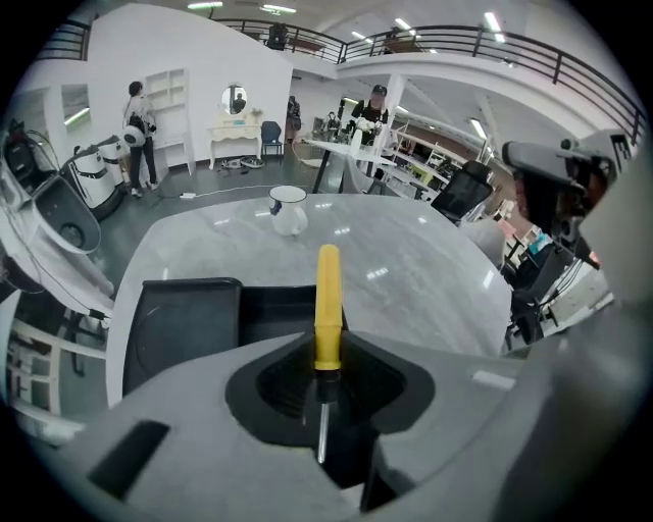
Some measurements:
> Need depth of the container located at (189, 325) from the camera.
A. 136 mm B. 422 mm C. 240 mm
A.
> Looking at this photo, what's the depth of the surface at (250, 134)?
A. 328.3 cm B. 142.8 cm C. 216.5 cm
C.
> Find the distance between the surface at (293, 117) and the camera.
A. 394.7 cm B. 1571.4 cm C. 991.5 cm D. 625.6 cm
A.
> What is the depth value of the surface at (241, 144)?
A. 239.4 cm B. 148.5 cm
A.
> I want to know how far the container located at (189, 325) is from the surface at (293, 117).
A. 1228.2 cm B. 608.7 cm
B.
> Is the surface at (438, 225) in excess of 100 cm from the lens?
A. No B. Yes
A.
